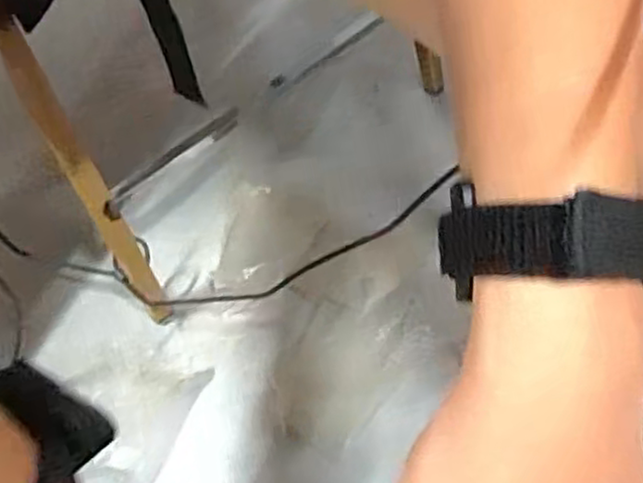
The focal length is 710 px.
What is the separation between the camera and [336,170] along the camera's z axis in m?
0.83

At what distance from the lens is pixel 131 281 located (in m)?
0.69

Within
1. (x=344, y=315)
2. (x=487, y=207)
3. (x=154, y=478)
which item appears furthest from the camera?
(x=344, y=315)

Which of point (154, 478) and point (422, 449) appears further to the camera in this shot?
point (154, 478)

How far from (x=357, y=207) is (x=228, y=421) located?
0.28 meters

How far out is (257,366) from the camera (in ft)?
2.23

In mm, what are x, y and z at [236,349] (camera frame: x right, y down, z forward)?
(-82, 104, 692)

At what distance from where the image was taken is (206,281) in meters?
0.77

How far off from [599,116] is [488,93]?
30 mm

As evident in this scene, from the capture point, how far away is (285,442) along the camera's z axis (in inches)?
24.82

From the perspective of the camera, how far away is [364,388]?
2.122 ft

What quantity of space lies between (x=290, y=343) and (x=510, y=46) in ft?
1.73

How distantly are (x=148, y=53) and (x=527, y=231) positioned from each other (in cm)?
70.0

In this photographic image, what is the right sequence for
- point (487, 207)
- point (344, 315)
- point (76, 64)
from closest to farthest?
point (487, 207)
point (344, 315)
point (76, 64)

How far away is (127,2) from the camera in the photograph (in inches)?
30.96

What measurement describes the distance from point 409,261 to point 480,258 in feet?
1.68

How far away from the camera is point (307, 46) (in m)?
0.94

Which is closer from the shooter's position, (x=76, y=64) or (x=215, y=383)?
(x=215, y=383)

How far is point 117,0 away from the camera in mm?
781

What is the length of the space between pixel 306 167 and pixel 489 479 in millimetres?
666

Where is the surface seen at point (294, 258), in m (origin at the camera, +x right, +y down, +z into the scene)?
(-0.027, 0.017, 0.731)

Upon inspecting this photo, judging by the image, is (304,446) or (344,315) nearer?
(304,446)

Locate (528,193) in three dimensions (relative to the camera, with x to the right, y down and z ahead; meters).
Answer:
(0.053, -0.012, 0.180)
